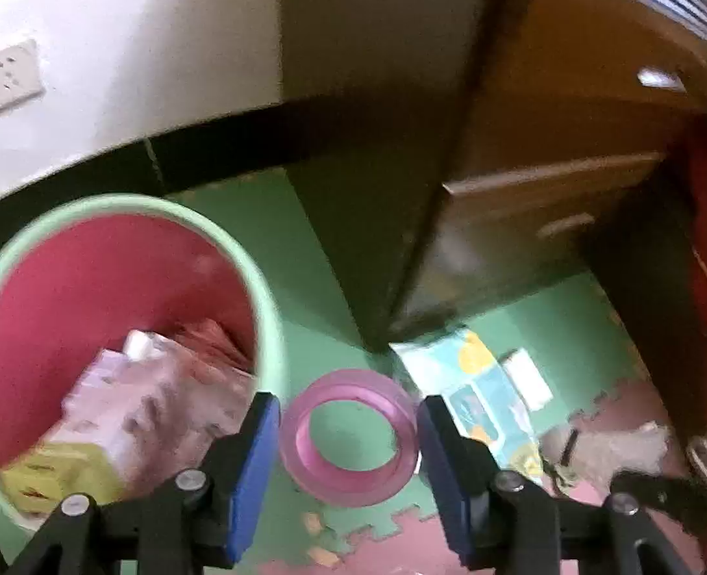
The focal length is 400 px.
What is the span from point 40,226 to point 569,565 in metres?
0.67

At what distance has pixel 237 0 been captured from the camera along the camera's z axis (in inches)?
14.94

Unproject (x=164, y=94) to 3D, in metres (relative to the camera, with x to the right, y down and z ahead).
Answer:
(-0.251, -0.261, 0.448)

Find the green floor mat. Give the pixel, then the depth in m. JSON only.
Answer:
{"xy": [297, 261], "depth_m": 0.549}

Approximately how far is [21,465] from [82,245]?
0.588 feet

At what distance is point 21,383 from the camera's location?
0.782 ft

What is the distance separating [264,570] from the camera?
1.142 ft

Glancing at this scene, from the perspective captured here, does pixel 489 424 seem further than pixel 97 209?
Yes

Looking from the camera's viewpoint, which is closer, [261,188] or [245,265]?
[245,265]

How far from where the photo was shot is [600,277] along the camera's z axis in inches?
23.15

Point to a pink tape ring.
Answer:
(349,436)

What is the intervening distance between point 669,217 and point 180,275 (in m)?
0.59

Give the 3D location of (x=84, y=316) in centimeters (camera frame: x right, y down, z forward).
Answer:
(-25.6, 2.5, 31.7)

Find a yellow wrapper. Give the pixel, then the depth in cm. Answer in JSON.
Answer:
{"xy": [57, 475], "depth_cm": 15.2}

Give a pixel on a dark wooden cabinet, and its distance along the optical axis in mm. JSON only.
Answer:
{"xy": [544, 196], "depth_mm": 299}

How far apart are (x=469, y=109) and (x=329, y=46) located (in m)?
0.19

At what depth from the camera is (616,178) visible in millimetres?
326

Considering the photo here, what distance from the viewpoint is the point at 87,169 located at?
0.47 m

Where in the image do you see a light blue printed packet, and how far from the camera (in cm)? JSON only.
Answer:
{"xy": [466, 384], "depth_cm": 45.4}

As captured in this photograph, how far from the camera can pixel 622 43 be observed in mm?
165

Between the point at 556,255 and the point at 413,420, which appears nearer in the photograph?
the point at 413,420

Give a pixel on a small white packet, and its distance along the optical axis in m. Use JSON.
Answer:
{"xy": [524, 378], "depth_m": 0.476}

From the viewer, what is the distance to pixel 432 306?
415 mm
